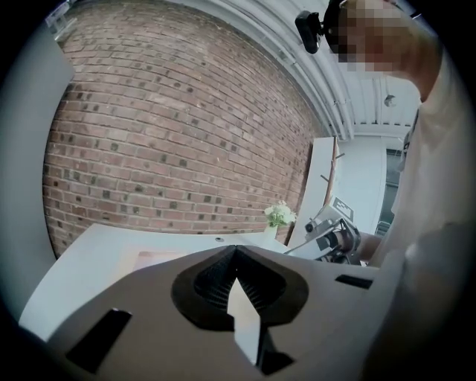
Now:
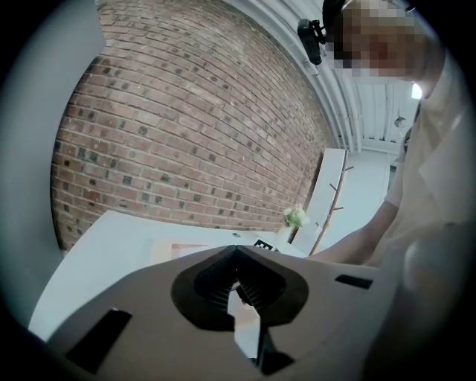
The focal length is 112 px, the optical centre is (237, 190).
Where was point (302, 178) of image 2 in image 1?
[291, 172]
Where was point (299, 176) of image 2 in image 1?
[287, 171]
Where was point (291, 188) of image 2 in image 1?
[279, 184]
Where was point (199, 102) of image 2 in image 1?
[164, 110]
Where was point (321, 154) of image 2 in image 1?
[311, 145]
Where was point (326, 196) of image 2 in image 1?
[318, 189]
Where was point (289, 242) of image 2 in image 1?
[285, 241]
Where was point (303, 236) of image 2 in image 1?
[299, 234]
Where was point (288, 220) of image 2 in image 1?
[270, 220]
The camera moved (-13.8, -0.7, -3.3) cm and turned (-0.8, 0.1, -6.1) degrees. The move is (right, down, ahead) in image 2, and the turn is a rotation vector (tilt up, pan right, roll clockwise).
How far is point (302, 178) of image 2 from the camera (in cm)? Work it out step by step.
Same point in image 1: (291, 172)
Lens distortion: too large to triangulate
Depth by eye ≈ 116.8 cm
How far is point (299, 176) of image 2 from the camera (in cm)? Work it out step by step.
Same point in image 1: (287, 171)
Lens distortion: too large to triangulate
Depth by eye ≈ 112.3 cm
